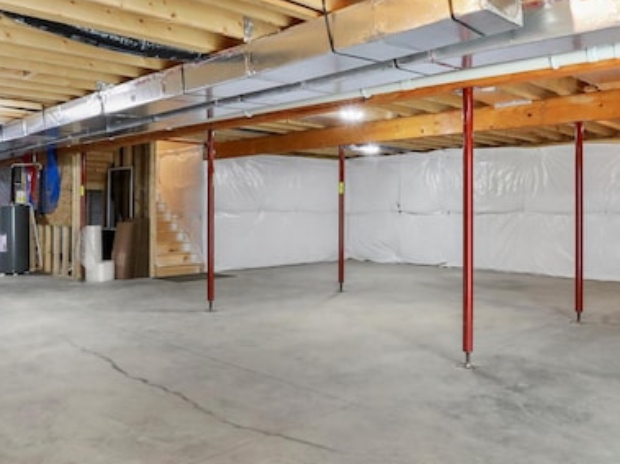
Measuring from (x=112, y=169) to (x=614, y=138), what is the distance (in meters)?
7.43

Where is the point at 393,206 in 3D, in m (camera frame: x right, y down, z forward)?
(1.45, -0.45, 10.07)

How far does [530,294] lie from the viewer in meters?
6.54

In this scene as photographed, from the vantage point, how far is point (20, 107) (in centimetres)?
551

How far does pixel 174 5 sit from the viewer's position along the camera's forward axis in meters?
3.00

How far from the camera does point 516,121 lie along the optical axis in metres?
5.33

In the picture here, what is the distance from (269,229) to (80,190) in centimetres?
288

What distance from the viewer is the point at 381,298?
6.39 m

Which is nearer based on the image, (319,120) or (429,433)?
(429,433)

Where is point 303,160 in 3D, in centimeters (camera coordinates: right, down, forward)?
(-11, -124, 1004)

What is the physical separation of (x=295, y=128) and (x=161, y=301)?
280 cm

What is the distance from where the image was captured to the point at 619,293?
6623 mm

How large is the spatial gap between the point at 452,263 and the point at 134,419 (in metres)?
7.20

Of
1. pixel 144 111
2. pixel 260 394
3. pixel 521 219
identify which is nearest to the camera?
pixel 260 394

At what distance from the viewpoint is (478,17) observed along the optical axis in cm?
230

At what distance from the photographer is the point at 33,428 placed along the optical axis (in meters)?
2.75

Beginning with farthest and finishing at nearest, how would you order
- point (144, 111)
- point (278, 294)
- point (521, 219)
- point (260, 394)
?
point (521, 219) → point (278, 294) → point (144, 111) → point (260, 394)

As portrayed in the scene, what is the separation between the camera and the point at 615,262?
302 inches

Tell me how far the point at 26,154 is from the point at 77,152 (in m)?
1.91

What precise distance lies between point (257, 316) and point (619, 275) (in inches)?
200

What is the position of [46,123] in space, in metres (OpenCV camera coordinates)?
(-2.50, -1.04, 5.61)

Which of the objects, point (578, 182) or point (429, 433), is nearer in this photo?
point (429, 433)

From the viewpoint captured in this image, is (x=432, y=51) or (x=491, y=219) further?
(x=491, y=219)
